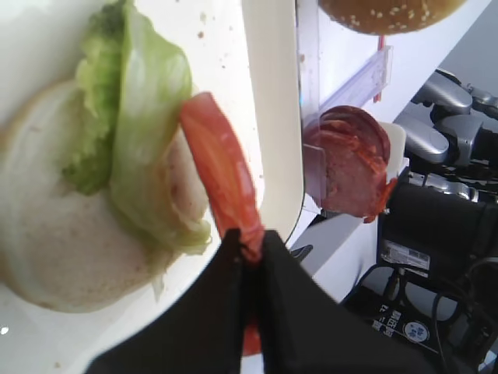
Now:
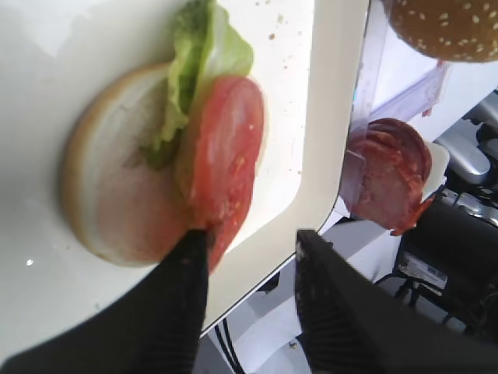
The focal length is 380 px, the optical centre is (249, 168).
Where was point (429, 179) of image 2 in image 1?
[390, 160]
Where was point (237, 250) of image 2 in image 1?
hidden
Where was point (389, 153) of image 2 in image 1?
[346, 139]
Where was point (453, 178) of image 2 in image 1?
[416, 161]
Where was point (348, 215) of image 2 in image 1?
[319, 211]
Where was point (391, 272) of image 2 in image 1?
[375, 263]
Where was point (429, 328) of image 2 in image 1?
on the gripper
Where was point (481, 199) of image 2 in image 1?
[447, 176]
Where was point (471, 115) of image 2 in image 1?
[419, 97]
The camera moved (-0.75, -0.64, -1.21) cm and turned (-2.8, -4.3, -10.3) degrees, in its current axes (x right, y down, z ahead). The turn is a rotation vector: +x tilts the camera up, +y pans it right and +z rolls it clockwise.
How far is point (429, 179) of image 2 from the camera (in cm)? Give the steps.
In image 1: (390, 160)
Lens distortion: small
With the camera's turn undone = (390, 160) rotated by (2.8, 4.3, 10.3) degrees = (424, 170)
Parallax in y = 170 − 179 = -9 px, too small to triangulate
Depth by eye ≈ 25.9 cm
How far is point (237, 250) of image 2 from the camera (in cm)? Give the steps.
In image 1: hidden, so can't triangulate
Depth by eye ≈ 23.2 cm
